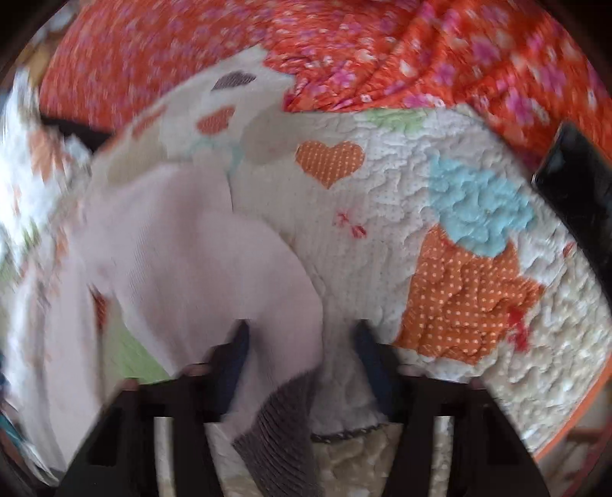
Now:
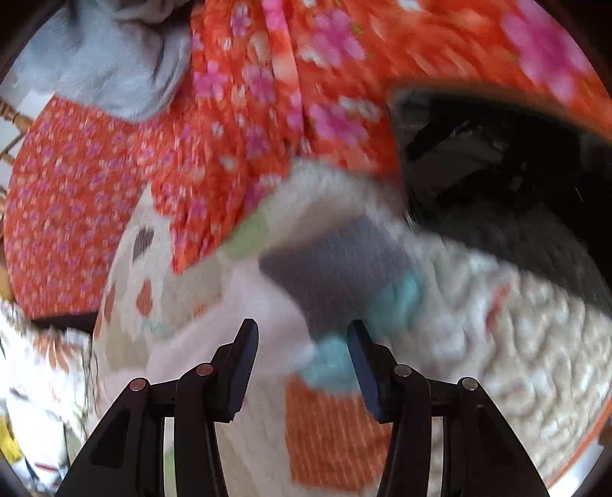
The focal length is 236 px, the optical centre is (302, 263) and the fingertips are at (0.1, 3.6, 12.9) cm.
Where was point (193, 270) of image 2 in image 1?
[315, 116]
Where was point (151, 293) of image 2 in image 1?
[231, 118]
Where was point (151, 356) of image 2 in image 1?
[200, 171]
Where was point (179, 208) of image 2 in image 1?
[316, 69]
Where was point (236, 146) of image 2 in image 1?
[421, 64]
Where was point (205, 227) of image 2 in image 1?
[349, 93]
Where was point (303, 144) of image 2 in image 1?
[482, 100]
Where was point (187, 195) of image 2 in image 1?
[335, 64]
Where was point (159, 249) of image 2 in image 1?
[262, 90]
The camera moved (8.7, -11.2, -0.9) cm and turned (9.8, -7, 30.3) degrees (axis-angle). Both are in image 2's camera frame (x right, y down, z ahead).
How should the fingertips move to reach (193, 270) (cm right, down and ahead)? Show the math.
Same point in image 1: (315, 116)
Lens distortion: too large to triangulate
Estimated depth ~ 23.2 cm
Right of the camera ~ -11.6 cm
Down from the camera ~ 0.8 cm
Offset = (right, down, depth) - fingertips = (-11.6, 0.8, 23.2) - (0.1, 3.6, 12.9) = (-11.7, -2.8, 10.3) cm
Would closing now pinch that exact spot? no
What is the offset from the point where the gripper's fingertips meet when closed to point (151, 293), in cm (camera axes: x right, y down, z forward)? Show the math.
Same point in image 1: (231, 118)
Lens distortion: too large to triangulate
Estimated depth ~ 26.8 cm
Right of the camera ~ -20.3 cm
Down from the camera ~ 4.1 cm
Offset = (right, down, depth) - fingertips = (-20.3, 4.1, 26.8) - (0.1, 3.6, 12.9) = (-20.4, 0.5, 13.9) cm
Would closing now pinch that exact spot? no
